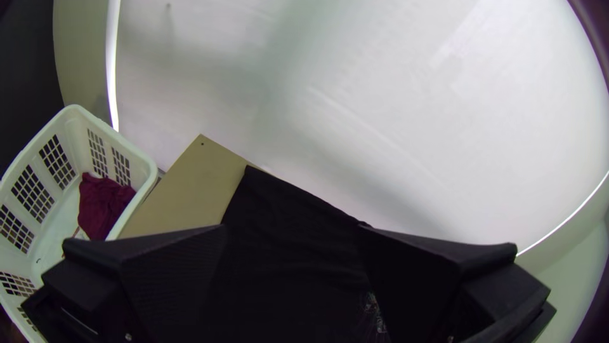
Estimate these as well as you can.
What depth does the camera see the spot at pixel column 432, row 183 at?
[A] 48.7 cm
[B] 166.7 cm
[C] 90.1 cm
A
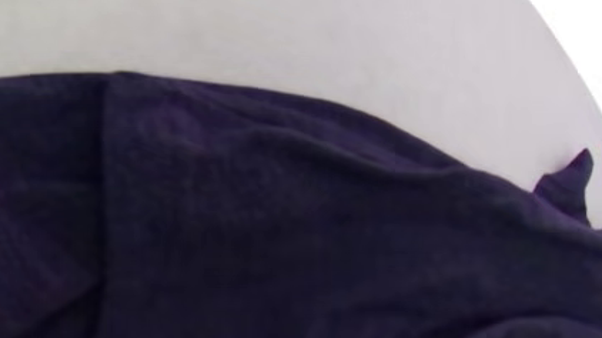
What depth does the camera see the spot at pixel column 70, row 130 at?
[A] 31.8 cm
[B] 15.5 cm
B
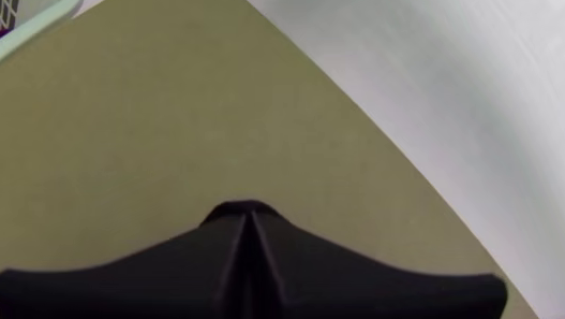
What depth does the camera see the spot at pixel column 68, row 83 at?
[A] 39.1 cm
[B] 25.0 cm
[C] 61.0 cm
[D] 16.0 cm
B
